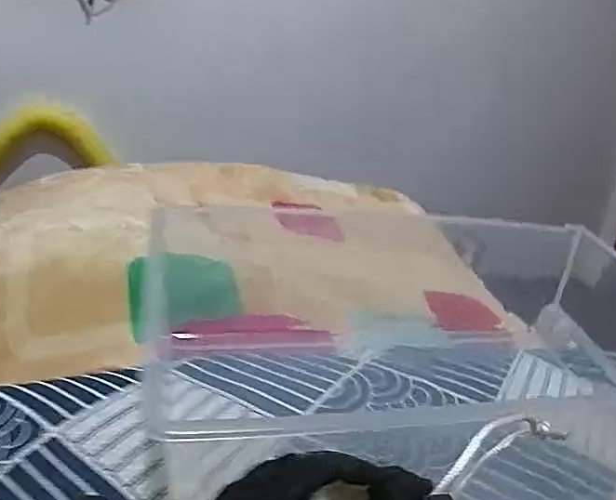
Operator: At what distance from the camera does the spot at pixel [100, 78] appear? Reply in plain English.
Robot: Estimated at 1.37 metres.
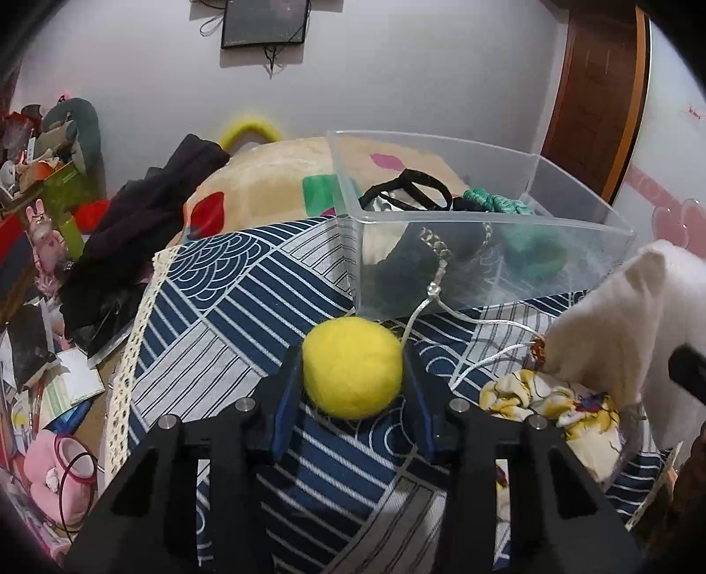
Operator: At what distance from the camera does the spot at pixel [490, 118] appear? Reply in plain English.
Robot: Estimated at 1.46 metres.
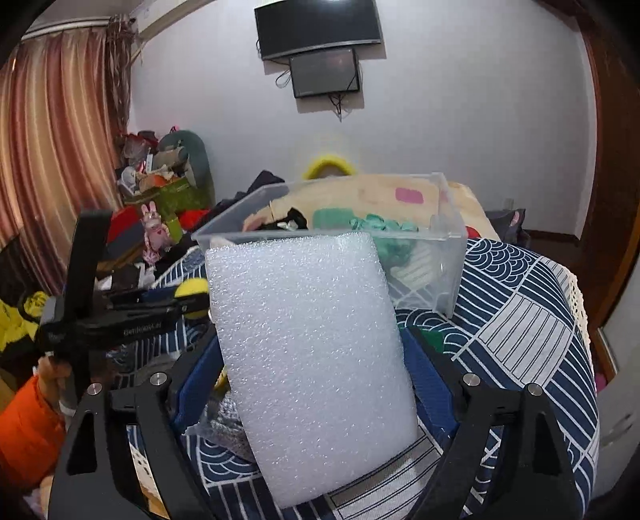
Operator: At what distance from the camera does the spot at pixel [329, 68] appear? Reply in plain English.
Robot: Estimated at 1.08 metres.
